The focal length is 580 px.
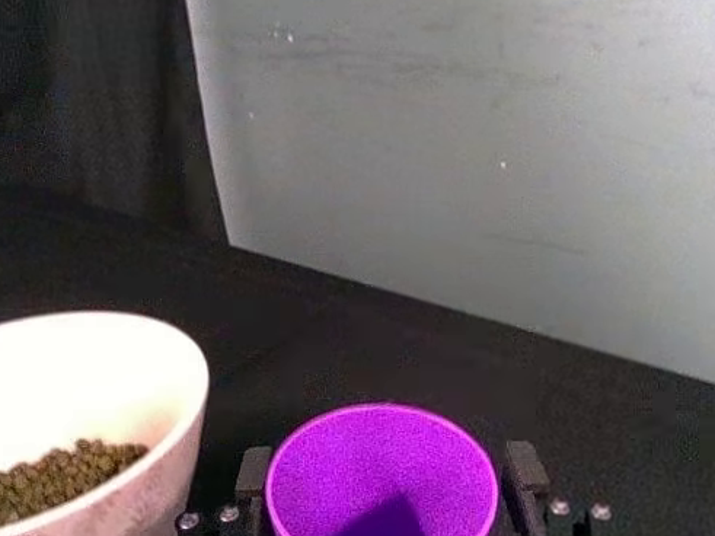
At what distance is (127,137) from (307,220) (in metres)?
0.301

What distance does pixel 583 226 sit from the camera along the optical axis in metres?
0.653

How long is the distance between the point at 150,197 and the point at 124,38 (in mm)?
235

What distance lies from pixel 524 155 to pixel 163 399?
0.529 meters

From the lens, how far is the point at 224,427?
0.314 metres

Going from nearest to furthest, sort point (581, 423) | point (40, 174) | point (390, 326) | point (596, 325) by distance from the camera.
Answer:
point (581, 423) < point (390, 326) < point (596, 325) < point (40, 174)

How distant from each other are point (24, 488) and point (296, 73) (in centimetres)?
67.7

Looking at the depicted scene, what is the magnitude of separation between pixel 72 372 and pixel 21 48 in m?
0.705

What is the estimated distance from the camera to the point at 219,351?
38.1 cm

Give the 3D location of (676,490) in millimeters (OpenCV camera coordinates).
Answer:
(148, 103, 269)

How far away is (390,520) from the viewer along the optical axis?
0.557 ft

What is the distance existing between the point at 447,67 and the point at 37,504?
606mm

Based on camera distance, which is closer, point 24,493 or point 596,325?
point 24,493

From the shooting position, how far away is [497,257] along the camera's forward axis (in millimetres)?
727

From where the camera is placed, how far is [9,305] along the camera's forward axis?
450mm

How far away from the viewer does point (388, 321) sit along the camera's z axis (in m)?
0.409

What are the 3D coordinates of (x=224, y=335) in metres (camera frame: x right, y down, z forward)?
(-0.092, 0.047, 0.398)

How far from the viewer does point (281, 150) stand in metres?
0.872

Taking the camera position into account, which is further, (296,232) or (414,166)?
(296,232)

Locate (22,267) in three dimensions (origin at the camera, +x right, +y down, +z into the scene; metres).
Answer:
(-0.307, -0.001, 0.519)

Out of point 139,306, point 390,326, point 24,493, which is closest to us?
point 24,493

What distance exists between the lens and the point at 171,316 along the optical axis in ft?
1.403

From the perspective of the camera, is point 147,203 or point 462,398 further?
point 147,203
